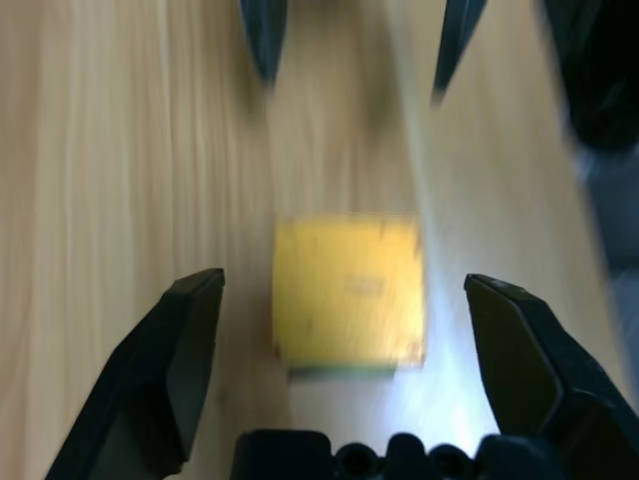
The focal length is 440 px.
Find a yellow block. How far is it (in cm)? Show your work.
Location: (347, 273)
Edges: (273, 291), (423, 291)
Span in pixels = 423 - 273 = 150 px
True span ~ 5.1 cm
Distance from the camera = focal length * true span / span in pixels = 440 * 5.1 / 150 = 15.0 cm
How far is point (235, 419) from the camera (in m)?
0.221
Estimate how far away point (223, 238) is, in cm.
24.1
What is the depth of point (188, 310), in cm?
9.5
